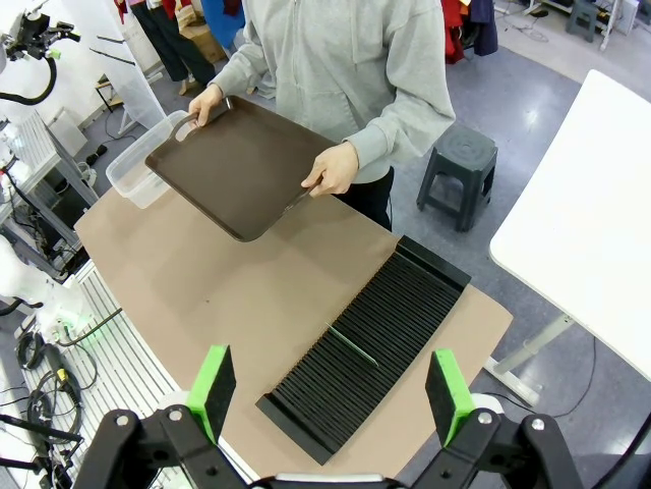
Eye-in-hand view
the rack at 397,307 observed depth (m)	0.74
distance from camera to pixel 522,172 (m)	1.93
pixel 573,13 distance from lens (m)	2.56
